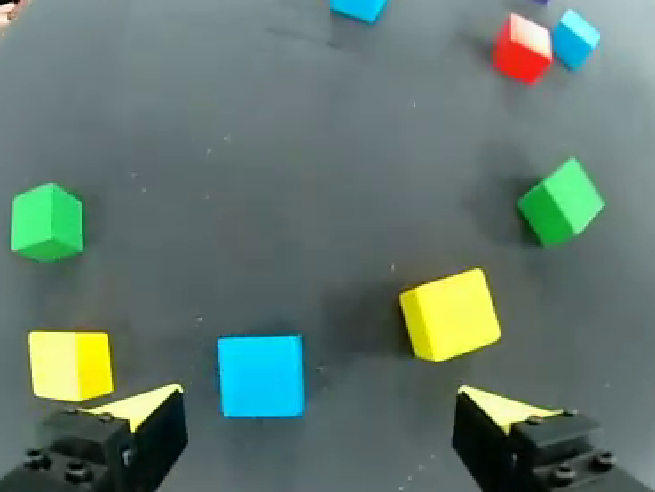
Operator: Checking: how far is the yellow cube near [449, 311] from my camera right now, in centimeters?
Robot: About 13.8 cm.
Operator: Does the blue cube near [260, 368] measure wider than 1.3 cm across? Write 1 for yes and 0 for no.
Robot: 1
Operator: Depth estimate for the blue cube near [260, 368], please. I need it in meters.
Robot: About 0.134 m.
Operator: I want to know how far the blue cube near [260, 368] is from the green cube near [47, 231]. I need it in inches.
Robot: About 4.8 in.
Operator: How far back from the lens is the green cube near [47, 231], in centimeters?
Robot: About 14.4 cm.
